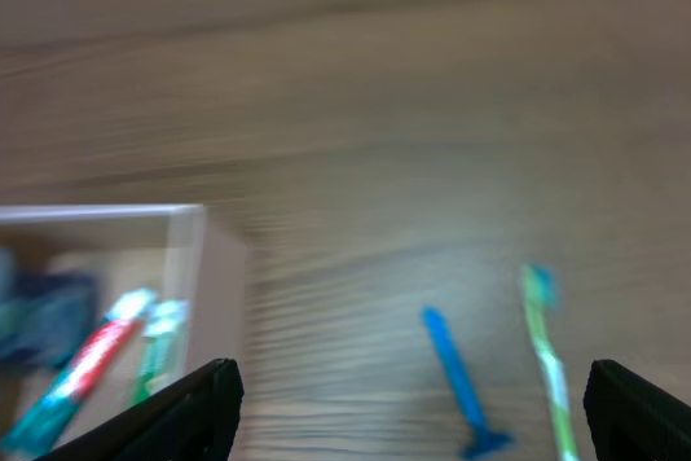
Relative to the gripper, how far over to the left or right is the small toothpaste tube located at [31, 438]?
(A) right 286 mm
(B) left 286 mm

(B) left 286 mm

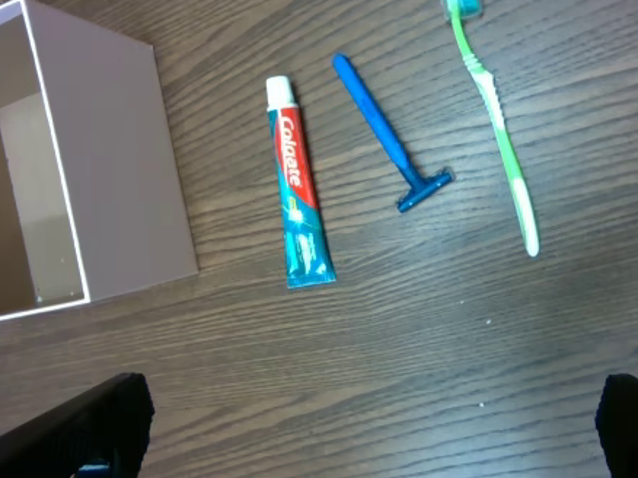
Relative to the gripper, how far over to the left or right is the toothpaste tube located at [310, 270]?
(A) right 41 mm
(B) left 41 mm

(B) left 41 mm

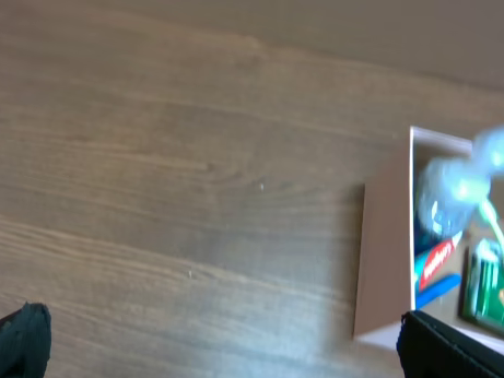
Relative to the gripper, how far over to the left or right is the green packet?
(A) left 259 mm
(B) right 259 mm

(B) right 259 mm

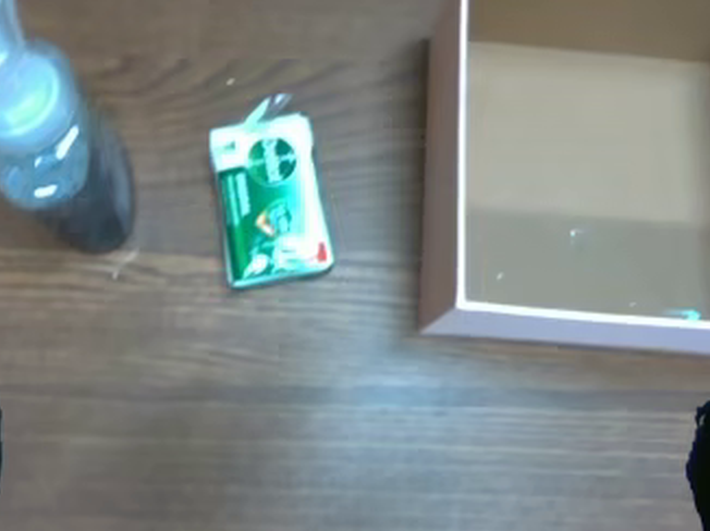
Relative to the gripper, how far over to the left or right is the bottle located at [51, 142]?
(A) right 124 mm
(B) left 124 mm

(B) left 124 mm

